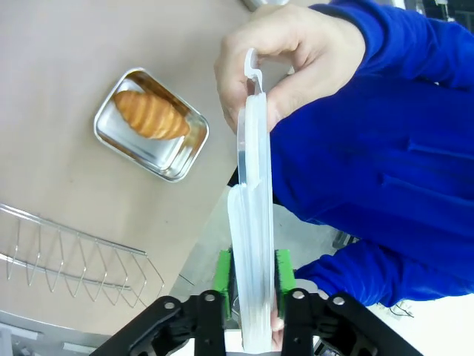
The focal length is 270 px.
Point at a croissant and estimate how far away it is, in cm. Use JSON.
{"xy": [149, 114], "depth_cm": 40.1}
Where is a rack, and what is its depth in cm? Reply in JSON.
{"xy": [112, 271], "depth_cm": 46.6}
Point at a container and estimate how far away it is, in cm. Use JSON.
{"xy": [168, 159], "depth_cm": 49.1}
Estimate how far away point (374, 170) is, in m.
0.402
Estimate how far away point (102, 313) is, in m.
0.467
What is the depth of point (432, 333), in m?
2.423
